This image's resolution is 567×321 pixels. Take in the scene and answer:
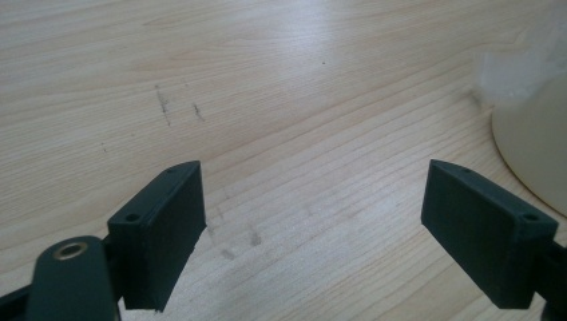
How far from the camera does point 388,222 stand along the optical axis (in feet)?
0.552

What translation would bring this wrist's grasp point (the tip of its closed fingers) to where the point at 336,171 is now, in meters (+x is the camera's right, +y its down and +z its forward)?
(0.024, 0.000, 0.071)

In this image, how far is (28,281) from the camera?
0.143 meters

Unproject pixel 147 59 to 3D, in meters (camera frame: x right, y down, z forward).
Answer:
(-0.109, -0.081, 0.232)

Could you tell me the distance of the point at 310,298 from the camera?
0.476 ft

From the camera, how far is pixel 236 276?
0.490ft

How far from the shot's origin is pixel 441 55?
0.251m

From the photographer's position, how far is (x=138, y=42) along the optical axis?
24.2cm

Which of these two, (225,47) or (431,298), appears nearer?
(431,298)

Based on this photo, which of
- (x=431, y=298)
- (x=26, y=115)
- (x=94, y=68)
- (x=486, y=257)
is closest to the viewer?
(x=486, y=257)

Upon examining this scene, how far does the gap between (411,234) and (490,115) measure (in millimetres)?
123

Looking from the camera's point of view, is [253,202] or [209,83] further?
[209,83]

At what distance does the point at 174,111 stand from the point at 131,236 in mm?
155

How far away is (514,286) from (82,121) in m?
0.238

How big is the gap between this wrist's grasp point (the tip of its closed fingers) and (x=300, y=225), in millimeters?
59

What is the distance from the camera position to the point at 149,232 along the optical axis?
0.066 metres

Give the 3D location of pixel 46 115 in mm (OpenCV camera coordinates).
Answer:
(-163, -31, 198)

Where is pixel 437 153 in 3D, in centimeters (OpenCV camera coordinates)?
(10.4, -0.5, 19.6)

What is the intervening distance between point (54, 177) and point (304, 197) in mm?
152

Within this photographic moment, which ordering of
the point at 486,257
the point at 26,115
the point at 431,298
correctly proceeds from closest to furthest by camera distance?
the point at 486,257, the point at 431,298, the point at 26,115

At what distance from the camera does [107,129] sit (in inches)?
7.64

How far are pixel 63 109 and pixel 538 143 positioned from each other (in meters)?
0.310

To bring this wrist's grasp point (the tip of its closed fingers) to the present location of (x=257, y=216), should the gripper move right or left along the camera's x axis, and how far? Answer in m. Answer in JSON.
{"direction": "left", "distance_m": 0.025}

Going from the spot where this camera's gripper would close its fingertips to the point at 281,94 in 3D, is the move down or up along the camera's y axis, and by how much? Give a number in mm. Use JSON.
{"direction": "up", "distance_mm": 57}

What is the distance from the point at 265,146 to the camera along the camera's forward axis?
19.2cm

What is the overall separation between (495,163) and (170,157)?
0.703 feet

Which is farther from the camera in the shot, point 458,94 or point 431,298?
point 458,94
